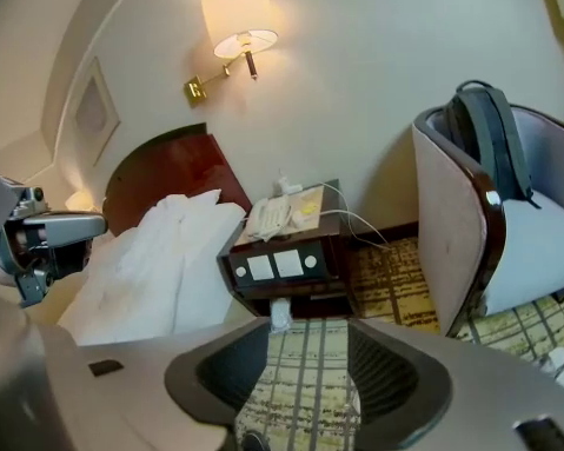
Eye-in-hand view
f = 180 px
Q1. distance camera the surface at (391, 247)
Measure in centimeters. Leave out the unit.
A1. 94.7

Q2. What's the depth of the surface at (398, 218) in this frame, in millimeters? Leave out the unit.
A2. 889

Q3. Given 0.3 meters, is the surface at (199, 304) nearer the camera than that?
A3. no

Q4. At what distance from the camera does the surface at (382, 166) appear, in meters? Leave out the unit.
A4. 0.757

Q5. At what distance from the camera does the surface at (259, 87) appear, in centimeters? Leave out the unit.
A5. 69.6

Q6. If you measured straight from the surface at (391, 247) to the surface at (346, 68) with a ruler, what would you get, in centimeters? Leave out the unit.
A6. 97.1

